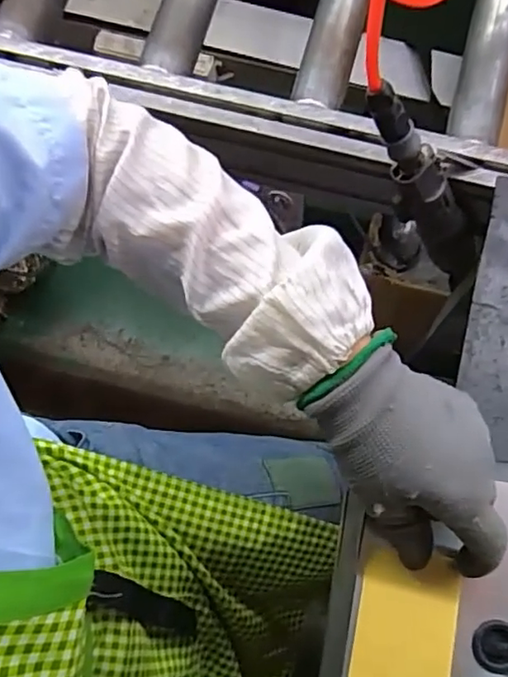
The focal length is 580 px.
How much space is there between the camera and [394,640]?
1.084ft

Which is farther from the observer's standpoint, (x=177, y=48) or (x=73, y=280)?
(x=73, y=280)

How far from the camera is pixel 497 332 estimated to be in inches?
17.22

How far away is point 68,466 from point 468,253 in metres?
0.416

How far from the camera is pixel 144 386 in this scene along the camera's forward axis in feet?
4.055

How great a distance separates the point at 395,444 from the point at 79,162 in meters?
0.213

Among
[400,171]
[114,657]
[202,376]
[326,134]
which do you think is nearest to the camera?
[114,657]

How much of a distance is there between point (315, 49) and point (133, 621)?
0.524 m

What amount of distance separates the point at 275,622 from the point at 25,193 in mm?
520

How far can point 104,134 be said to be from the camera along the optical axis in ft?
1.039

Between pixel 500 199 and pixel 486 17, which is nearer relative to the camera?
pixel 500 199

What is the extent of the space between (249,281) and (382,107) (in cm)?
18.7

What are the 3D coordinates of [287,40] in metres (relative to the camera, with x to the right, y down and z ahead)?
(0.046, -0.401, 0.821)

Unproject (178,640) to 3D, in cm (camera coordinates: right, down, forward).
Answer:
(-6.8, 27.1, 49.8)

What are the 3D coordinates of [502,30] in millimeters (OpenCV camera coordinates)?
(230, -283, 548)

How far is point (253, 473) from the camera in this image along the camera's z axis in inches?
22.42

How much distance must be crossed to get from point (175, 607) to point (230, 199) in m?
0.353

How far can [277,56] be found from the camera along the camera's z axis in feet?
2.725

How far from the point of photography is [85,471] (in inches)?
19.21

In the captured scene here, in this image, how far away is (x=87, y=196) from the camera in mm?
322

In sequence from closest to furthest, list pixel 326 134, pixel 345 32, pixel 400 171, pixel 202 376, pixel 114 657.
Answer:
pixel 114 657
pixel 400 171
pixel 326 134
pixel 345 32
pixel 202 376

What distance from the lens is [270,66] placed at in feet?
2.740

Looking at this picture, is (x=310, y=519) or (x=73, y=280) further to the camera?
(x=73, y=280)
